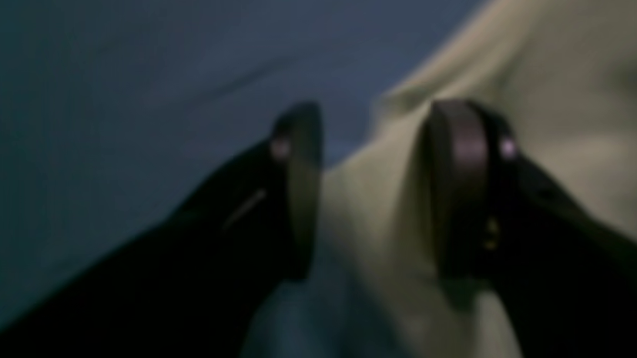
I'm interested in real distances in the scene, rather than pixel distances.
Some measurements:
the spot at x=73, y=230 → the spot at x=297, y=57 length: 12.6 cm
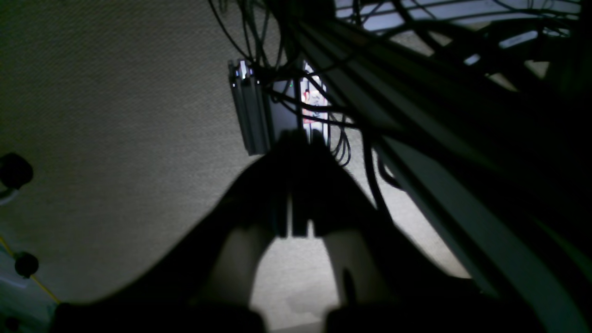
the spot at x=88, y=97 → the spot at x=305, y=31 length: 49.0 cm
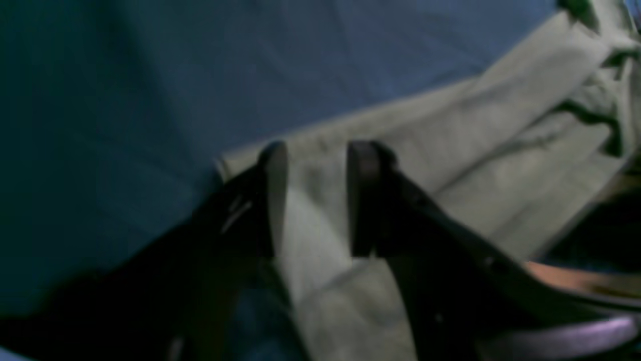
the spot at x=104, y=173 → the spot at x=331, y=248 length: 14.3 cm
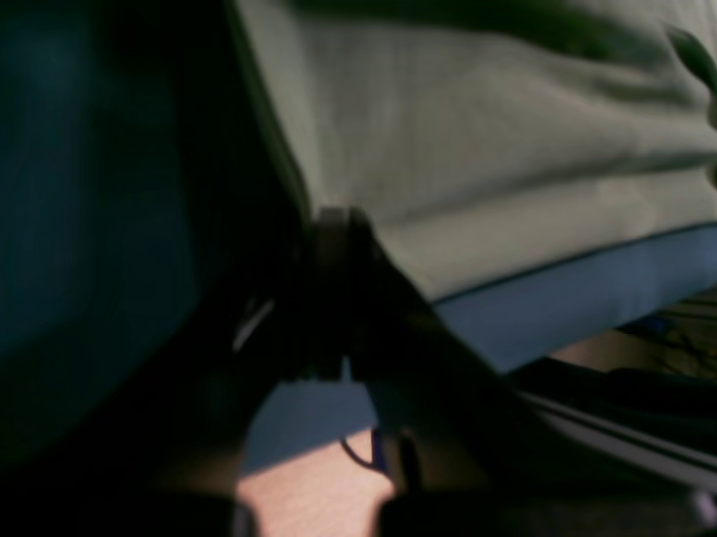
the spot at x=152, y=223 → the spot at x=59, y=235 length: 2.2 cm
